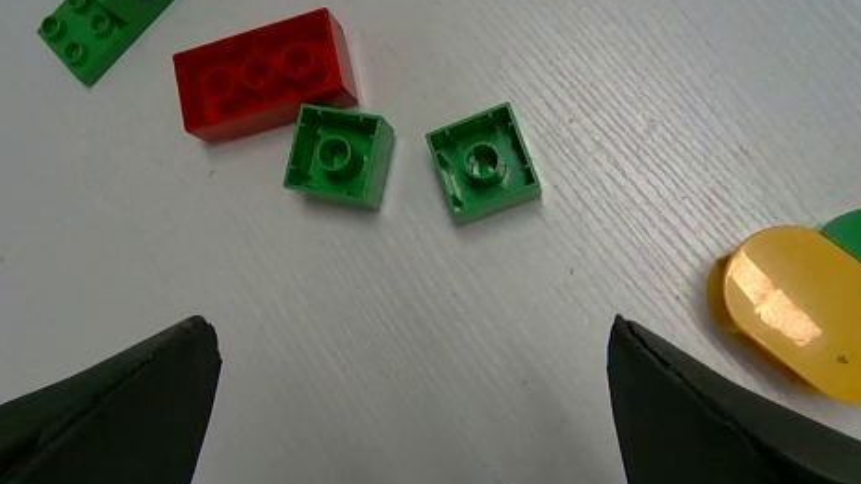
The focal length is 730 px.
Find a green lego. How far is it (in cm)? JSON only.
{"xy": [481, 152], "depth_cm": 26.3}
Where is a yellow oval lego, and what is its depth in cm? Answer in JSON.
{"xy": [789, 290], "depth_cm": 22.2}
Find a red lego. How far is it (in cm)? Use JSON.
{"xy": [245, 82], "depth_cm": 27.2}
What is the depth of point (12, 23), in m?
0.319
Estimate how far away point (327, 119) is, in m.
0.270
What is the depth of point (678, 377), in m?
0.111
